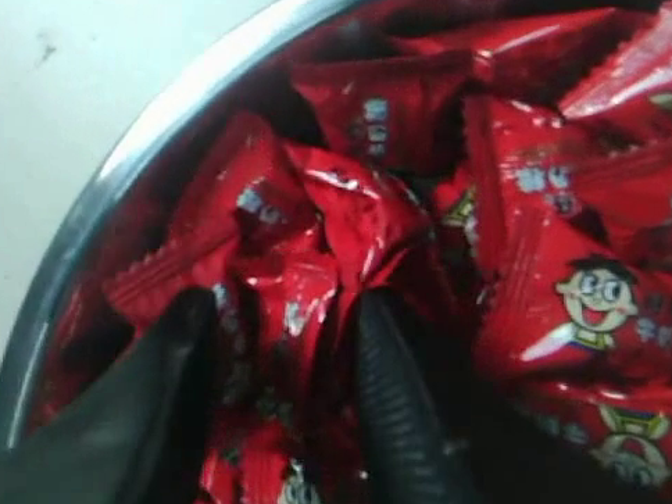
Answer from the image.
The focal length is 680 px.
Prompt: In this wrist-cam shot, is the red candy @ [658, 85] on the left or the right side of the fingers?
Response: right

Prompt: Vertical offset of the red candy @ [658, 85] w.r.t. gripper axis, gripper frame. (in centimetres) Round it.
Response: up: 4 centimeters

